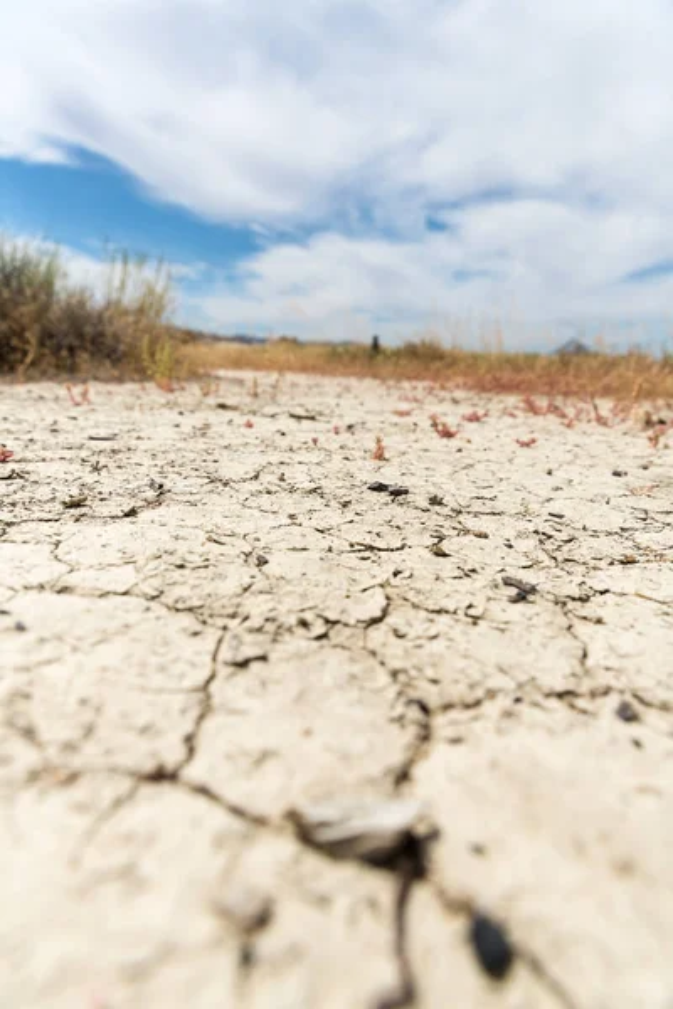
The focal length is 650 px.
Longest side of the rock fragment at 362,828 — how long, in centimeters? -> 4.2 centimetres
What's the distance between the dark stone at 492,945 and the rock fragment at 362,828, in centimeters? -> 4.6 centimetres
